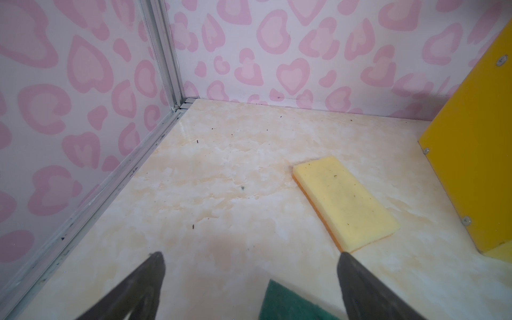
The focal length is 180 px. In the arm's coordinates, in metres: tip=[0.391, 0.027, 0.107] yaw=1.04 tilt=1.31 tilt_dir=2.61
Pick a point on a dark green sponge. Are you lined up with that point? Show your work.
Dark green sponge: at (285, 306)
Spot straight below the gripper: (246, 310)
Offset right in the picture ≈ 0.032 m
Offset up in the picture ≈ -0.002 m
Picture right, in the arm's axes = (cos(yaw), sin(yaw)) = (cos(1.04), sin(1.04)) = (0.506, 0.862)
Picture up, in the arm's axes = (-sin(yaw), cos(yaw)) = (-0.862, 0.506)
Move = offset right × picture right + offset up × picture up = 0.032 × (0.506, 0.862) + (-0.002) × (-0.862, 0.506) = (0.018, 0.027) m
New position = tip + move = (0.391, 0.027) + (0.018, 0.027) = (0.409, 0.054) m
Distance to move = √(0.018² + 0.027²) = 0.032 m
Lined up (within 0.02 m)? 0.032 ≥ 0.02, so no
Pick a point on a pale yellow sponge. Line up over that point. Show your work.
Pale yellow sponge: at (358, 220)
Spot straight below the gripper: (246, 310)
Offset right in the picture ≈ 0.126 m
Offset up in the picture ≈ 0.069 m
Picture right, in the arm's axes = (cos(yaw), sin(yaw)) = (cos(1.04), sin(1.04)) = (0.506, 0.862)
Picture up, in the arm's axes = (-sin(yaw), cos(yaw)) = (-0.862, 0.506)
Move = offset right × picture right + offset up × picture up = 0.126 × (0.506, 0.862) + 0.069 × (-0.862, 0.506) = (0.004, 0.144) m
New position = tip + move = (0.391, 0.027) + (0.004, 0.144) = (0.395, 0.171) m
Distance to move = √(0.004² + 0.144²) = 0.144 m
Already lined up (within 0.02 m)? 0.144 ≥ 0.02, so no
